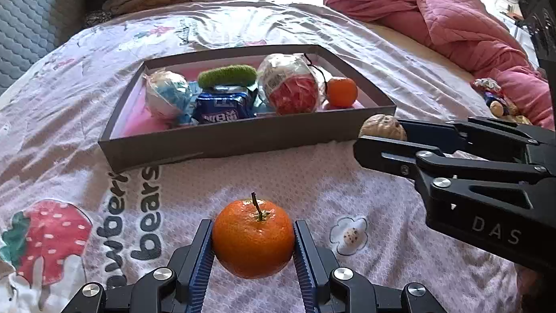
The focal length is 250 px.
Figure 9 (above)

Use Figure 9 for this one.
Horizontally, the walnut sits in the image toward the right.
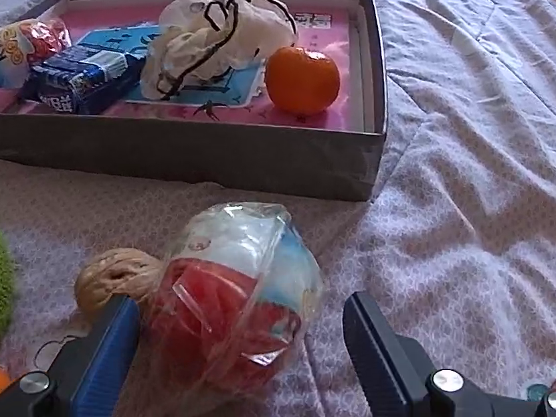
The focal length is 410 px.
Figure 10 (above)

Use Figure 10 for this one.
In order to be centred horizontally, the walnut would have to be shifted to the right.
